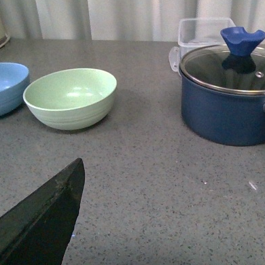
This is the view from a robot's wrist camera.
Edge to edge, the green bowl near (71, 97) spans 125mm.
The scene depth at the green bowl near (71, 97) is 458mm.
